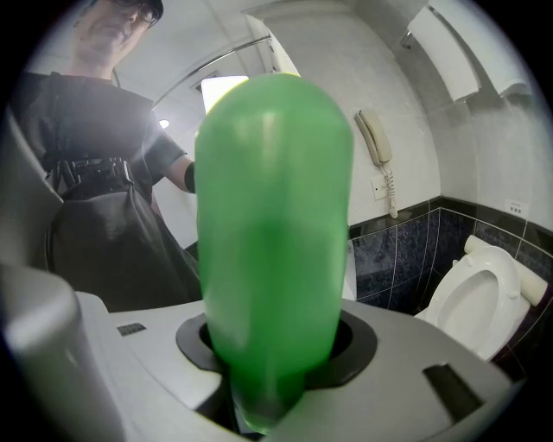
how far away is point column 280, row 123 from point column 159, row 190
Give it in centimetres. Straight line: 199.6 cm.
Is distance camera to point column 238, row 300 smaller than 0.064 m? Yes.
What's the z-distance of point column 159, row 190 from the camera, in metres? Point column 159, row 190 sits about 1.293 m away.
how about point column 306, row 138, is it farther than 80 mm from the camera No.
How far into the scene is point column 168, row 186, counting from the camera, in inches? Depth: 50.9 in.
